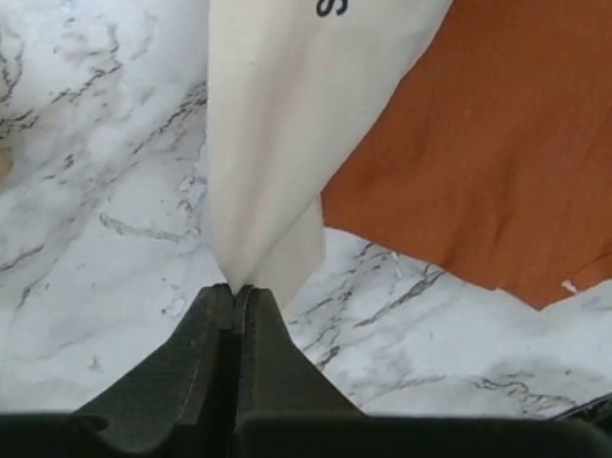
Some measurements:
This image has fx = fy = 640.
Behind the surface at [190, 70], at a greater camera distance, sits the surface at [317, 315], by 4 cm.
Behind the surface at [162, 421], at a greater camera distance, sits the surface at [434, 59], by 11 cm.
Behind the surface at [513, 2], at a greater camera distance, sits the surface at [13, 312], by 3 cm.
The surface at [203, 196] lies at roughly 20 cm from the camera.
